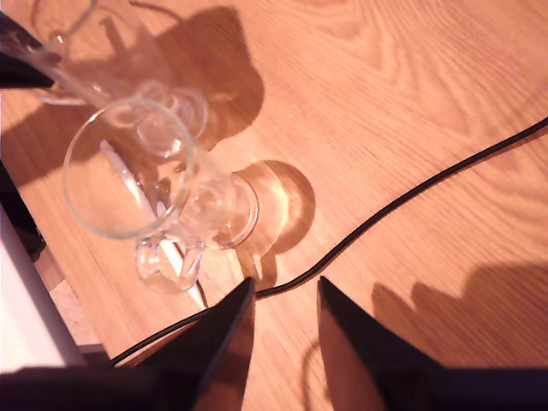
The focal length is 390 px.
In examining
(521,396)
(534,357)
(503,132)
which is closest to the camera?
(521,396)

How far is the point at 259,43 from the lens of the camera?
0.295m

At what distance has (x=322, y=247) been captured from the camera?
10.06 inches

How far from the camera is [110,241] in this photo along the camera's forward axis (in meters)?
0.291

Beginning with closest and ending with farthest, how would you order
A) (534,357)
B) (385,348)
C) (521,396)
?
(521,396) → (385,348) → (534,357)

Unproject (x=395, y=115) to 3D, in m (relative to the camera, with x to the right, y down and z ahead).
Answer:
(0.078, -0.061, 0.261)

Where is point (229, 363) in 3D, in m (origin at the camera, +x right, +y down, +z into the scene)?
(-0.012, 0.038, 0.093)

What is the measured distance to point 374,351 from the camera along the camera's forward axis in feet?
0.277

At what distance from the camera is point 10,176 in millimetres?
325

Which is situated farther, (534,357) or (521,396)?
(534,357)

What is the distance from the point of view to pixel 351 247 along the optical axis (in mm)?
251

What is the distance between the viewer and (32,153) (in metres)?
0.323

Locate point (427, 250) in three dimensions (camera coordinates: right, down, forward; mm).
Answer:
(91, 28, 241)

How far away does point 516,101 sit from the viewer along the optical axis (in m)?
0.245

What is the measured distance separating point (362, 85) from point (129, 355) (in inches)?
9.72

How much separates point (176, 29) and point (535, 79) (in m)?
0.260

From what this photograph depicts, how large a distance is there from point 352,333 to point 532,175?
0.203 metres

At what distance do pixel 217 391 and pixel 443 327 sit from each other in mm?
185

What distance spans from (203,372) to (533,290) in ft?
0.717

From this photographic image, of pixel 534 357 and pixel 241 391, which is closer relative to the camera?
pixel 241 391

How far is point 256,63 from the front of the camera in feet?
0.958

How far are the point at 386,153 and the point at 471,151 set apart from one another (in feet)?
0.167
